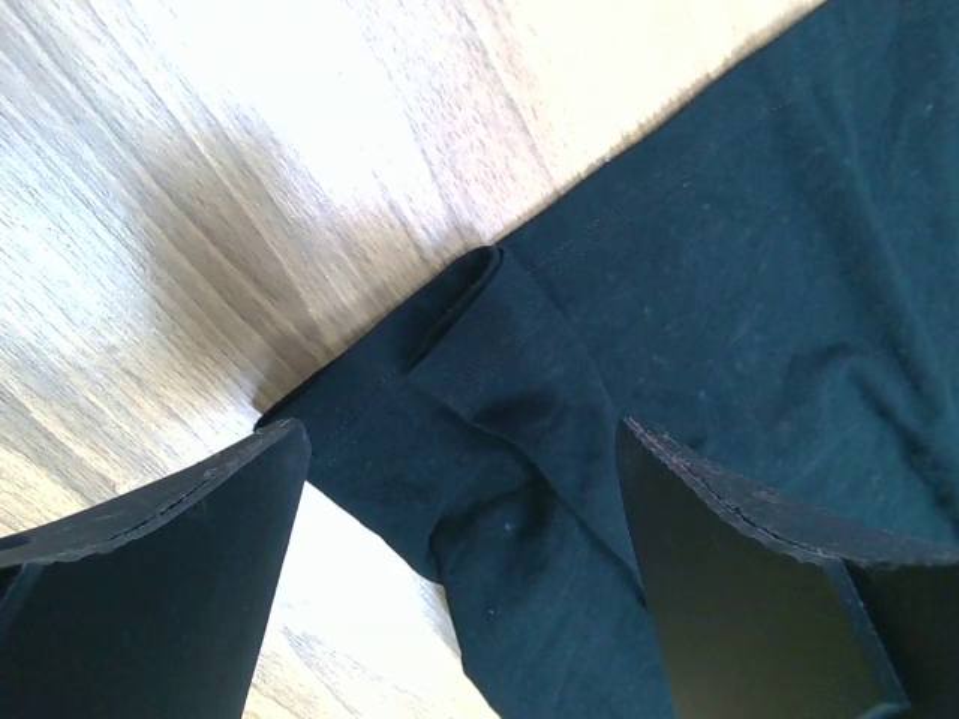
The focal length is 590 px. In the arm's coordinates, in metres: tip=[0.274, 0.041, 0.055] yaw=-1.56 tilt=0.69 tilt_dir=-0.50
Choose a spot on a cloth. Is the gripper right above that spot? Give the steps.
Cloth: pixel (743, 291)
Spot straight below the gripper: (426, 394)
Error right in the image ≈ 0.130 m
Error up in the image ≈ 0.020 m
Image right, in the arm's axes = (cos(yaw), sin(yaw)) = (cos(-1.56), sin(-1.56)) = (0.011, -1.000)
Image up, in the arm's axes = (-sin(yaw), cos(yaw)) = (1.000, 0.011)
Move = error right · image right + error up · image up = 0.130 · (0.011, -1.000) + 0.020 · (1.000, 0.011) = (0.021, -0.130) m
New position = tip + move = (0.274, 0.041) + (0.021, -0.130) = (0.295, -0.089) m
Length of the move = √(0.021² + (-0.130)²) = 0.132 m
Lined up (within 0.02 m)? 0.132 ≥ 0.02, so no
